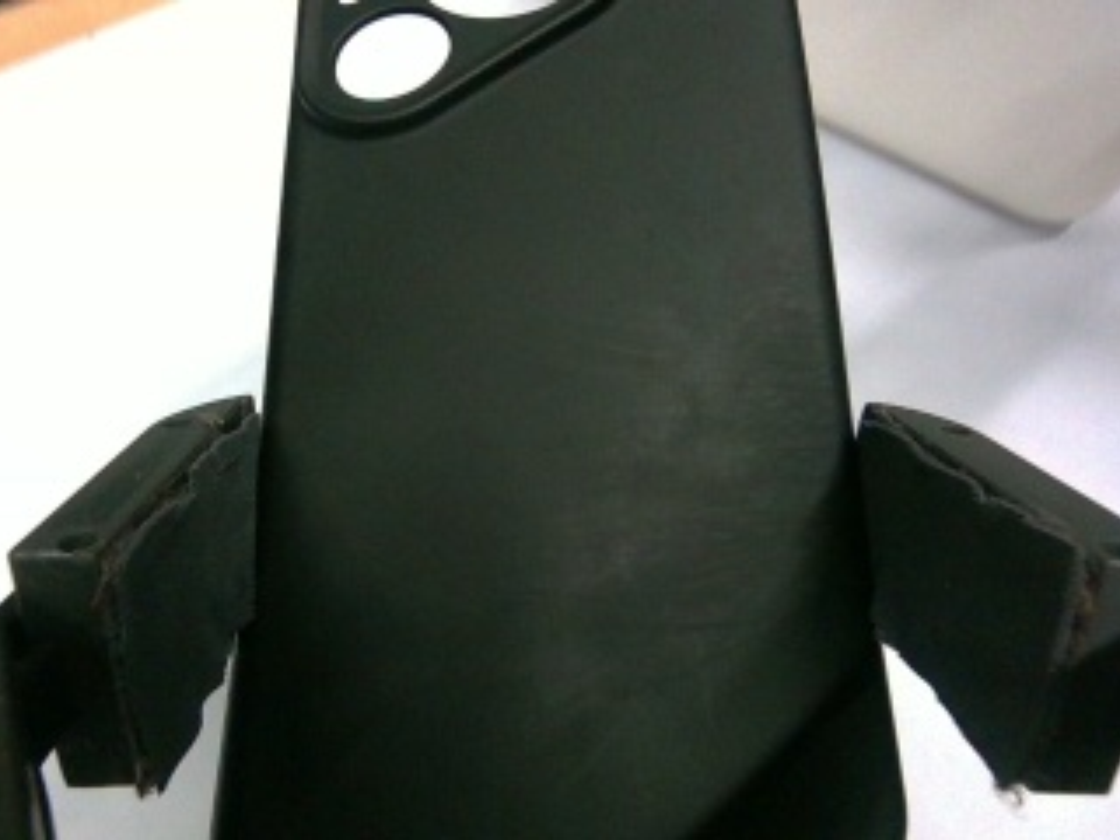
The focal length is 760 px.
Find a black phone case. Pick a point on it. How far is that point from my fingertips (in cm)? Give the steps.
Where the fingertips would meet: pixel (552, 465), depth ≈ 11.2 cm
Black phone case: pixel (561, 652), depth ≈ 8.0 cm
Ahead = object depth - fingertip depth = 8.0 - 11.2 = -3.2 cm
Right of the fingertips ≈ -0.2 cm
Down from the fingertips ≈ 1.8 cm
Distance = √(ahead² + right² + down²) = √((-3.2)² + (-0.2)² + 1.8²) = 3.7 cm
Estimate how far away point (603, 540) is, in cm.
8.3
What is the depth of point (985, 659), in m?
0.068
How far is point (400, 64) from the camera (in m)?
0.103
